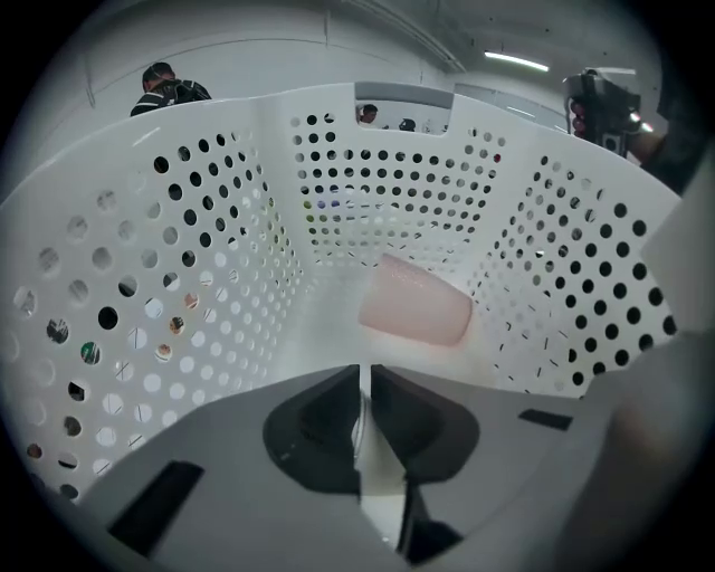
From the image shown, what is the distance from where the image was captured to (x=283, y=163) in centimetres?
12.8

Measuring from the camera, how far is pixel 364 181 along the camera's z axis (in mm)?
145

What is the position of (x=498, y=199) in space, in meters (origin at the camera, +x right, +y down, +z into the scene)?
(0.144, -0.089, 0.136)

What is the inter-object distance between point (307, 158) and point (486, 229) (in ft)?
0.668

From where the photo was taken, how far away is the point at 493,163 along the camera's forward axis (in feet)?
0.368

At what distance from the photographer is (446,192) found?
0.143m

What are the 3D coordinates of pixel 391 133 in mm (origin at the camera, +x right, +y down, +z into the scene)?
(26, -126, 111)

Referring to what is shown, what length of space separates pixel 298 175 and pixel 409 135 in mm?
108

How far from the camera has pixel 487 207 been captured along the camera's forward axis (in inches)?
5.71

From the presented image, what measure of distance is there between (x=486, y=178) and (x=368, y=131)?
0.119m

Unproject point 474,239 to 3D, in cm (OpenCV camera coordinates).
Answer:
(13.6, -5.4, 17.6)

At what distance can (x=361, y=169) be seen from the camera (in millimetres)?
137

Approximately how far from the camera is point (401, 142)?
0.116 metres

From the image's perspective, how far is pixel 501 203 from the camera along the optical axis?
13.7 centimetres

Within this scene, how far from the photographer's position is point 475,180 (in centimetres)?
12.8
